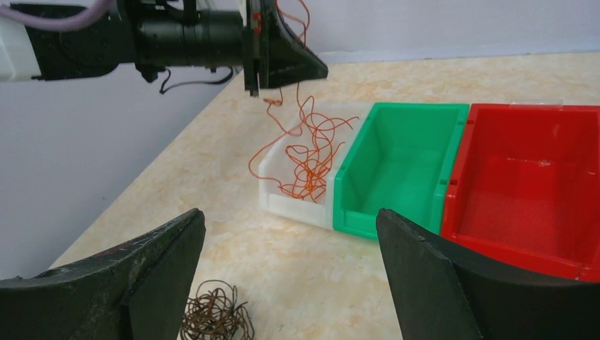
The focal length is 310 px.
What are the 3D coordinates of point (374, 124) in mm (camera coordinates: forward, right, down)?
(417, 102, -65)

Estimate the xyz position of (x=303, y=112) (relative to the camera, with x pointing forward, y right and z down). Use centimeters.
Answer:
(48.8, 0.6, -9.5)

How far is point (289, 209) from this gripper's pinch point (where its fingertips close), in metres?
0.268

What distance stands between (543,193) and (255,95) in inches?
13.35

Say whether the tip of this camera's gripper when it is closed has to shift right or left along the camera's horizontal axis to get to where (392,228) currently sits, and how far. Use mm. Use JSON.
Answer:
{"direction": "right", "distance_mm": 42}

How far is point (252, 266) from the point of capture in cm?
41.7

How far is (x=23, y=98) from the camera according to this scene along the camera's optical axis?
55.5 centimetres

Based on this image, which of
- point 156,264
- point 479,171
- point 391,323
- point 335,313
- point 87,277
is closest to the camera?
point 87,277

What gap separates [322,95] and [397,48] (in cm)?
19.0

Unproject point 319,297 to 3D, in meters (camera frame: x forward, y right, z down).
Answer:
(0.354, 0.022, 0.145)

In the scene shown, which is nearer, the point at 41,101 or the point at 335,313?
the point at 335,313

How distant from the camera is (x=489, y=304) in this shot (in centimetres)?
6.4

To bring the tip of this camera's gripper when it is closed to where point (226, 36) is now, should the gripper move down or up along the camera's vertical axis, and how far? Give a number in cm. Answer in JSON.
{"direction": "up", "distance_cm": 15.0}

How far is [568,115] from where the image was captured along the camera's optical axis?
307 mm

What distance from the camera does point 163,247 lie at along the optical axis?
10.2cm

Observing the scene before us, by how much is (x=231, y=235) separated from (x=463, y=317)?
0.426 meters

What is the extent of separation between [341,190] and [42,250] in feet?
2.109

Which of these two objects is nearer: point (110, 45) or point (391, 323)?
point (110, 45)

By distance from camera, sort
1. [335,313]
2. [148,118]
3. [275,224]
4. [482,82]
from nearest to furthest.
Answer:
1. [335,313]
2. [275,224]
3. [482,82]
4. [148,118]

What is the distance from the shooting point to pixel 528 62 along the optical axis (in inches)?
19.09

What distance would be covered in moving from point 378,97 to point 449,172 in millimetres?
291

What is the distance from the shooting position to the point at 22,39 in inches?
9.54

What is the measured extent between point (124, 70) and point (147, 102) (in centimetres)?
8.4

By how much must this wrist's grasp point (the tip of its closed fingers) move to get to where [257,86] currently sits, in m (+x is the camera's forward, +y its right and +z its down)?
(0.191, -0.043, -0.115)

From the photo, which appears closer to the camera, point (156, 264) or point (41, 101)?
point (156, 264)

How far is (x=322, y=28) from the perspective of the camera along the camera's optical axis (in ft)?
2.322

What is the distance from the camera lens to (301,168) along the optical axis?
1.656ft
